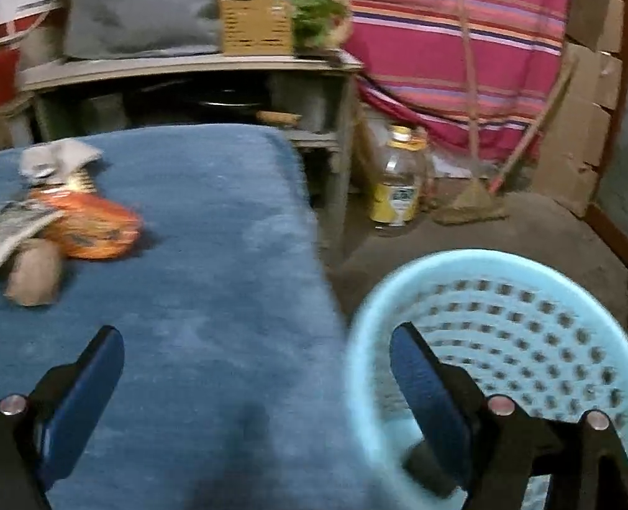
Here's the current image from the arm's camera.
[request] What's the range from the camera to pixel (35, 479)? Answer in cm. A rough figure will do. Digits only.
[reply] 4
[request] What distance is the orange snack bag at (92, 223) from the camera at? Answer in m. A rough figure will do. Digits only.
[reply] 0.28
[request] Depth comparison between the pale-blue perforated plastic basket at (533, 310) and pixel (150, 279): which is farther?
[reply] pale-blue perforated plastic basket at (533, 310)
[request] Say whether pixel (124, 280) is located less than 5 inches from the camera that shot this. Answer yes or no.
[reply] No.
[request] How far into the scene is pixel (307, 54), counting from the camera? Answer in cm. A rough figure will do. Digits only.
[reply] 74
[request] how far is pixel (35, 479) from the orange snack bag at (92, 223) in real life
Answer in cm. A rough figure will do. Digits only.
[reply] 28
